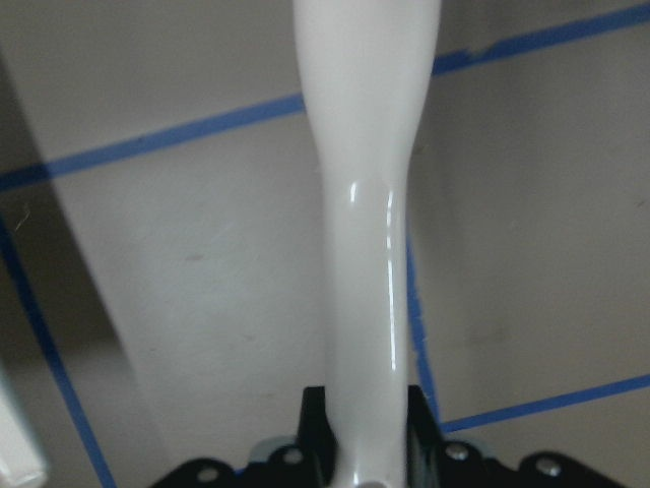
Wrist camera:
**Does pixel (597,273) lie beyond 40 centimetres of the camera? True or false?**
false

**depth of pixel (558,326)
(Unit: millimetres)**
318 millimetres

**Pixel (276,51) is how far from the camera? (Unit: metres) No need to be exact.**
0.26 metres

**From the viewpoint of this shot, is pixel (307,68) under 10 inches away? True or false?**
true

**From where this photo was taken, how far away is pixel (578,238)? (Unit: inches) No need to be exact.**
12 inches

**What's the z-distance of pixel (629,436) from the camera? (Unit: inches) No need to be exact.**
14 inches

